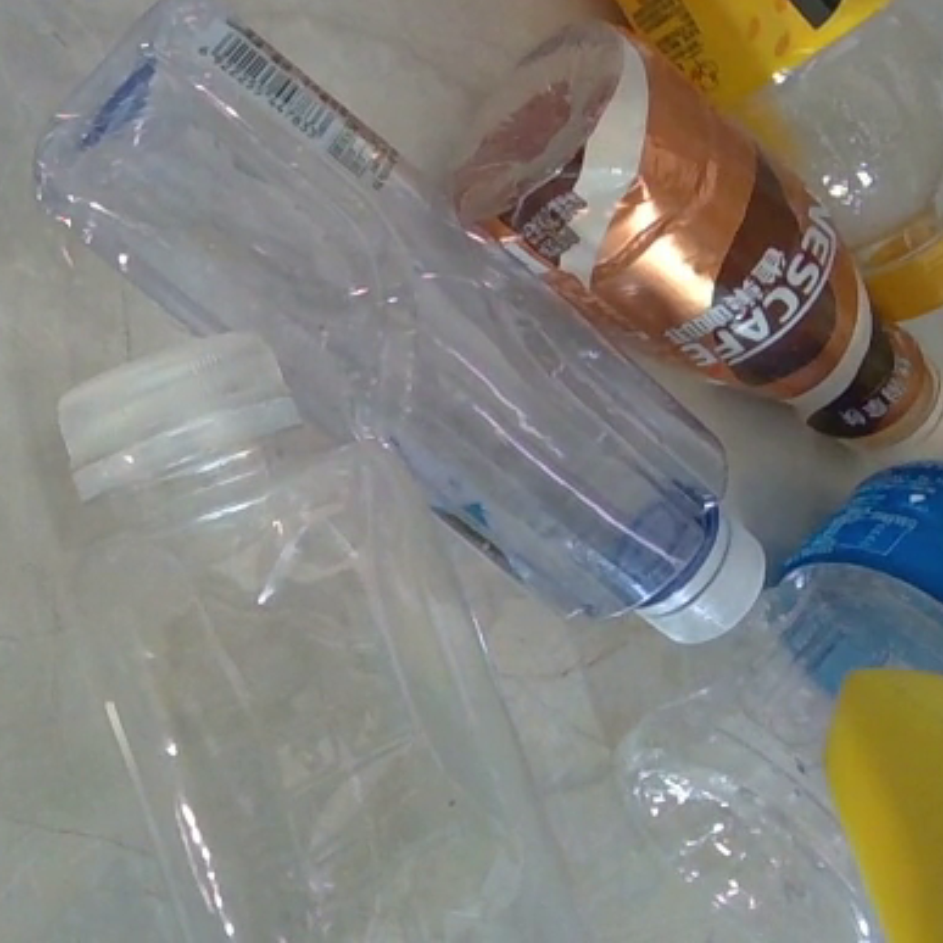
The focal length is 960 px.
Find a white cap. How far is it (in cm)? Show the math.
Position in the image: (203, 395)
Opposite edges: (67, 447), (278, 370)
Size in pixels = √((278 − 67)² + (447 − 370)²) = 225 px
Physical size ≈ 3.7 cm
Distance from the camera = focal length × physical size ÷ size in pixels = 960 × 3.7 ÷ 225 = 15.8 cm
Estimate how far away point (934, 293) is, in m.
0.263
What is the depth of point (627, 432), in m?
0.202
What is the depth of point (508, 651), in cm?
23.7
